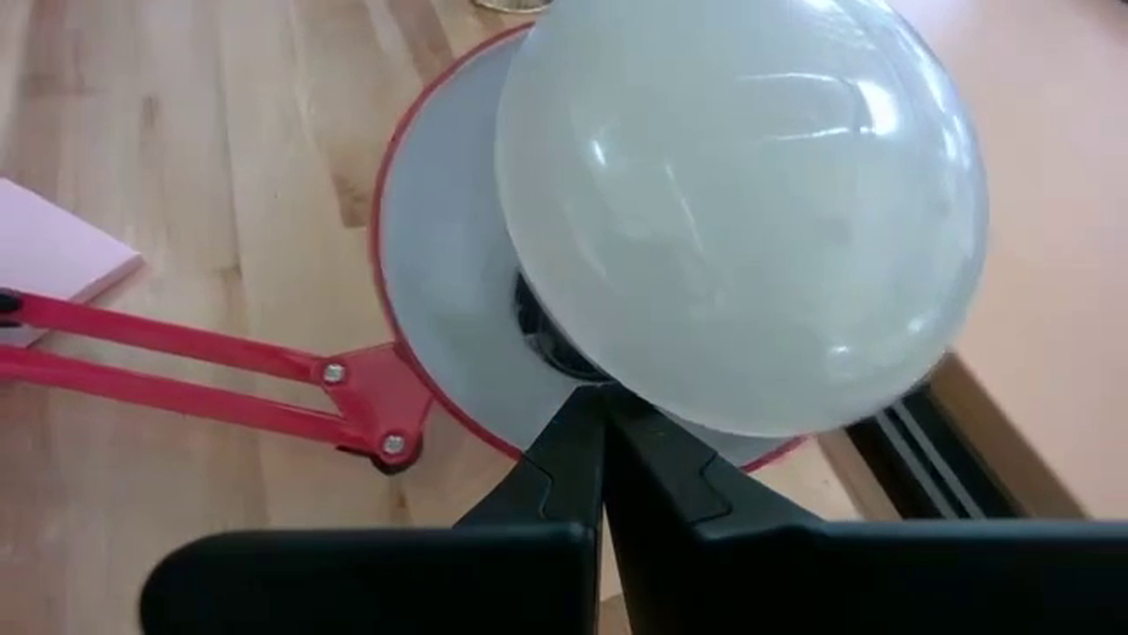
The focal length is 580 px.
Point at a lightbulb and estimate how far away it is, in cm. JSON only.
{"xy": [742, 187], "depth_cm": 9.4}
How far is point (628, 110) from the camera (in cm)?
9.5
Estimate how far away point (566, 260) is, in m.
0.10
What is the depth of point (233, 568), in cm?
3.5
